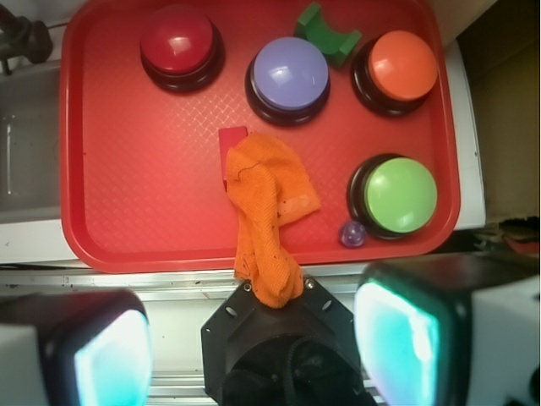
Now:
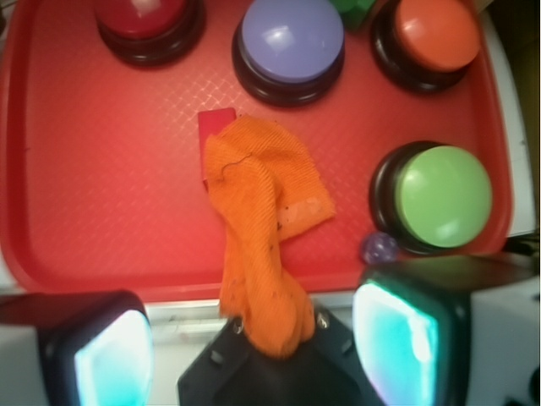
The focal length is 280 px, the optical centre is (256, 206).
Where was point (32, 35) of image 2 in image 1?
[84, 62]
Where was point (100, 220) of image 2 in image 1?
[142, 209]
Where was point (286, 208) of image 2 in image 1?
[284, 202]
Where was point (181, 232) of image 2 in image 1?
[204, 219]
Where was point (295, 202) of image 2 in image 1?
[291, 198]
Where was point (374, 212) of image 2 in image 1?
[349, 206]
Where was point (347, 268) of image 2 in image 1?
[329, 248]
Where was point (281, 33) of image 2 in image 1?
[282, 71]
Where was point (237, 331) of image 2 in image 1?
[247, 290]
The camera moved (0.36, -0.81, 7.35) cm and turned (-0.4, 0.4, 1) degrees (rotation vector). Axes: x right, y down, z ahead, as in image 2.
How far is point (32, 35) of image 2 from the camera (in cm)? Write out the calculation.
In image 1: (84, 62)
Lens distortion: too large to triangulate
Estimated depth ≈ 23.0 cm
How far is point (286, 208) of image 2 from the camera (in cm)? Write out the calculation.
In image 1: (284, 202)
Lens distortion: small
With the camera's turn undone = (284, 202) rotated by (0.4, -0.4, -1) degrees = (282, 200)
Disparity in y = 200 - 208 = -8 px, too small to triangulate
Estimated depth ≈ 21.2 cm
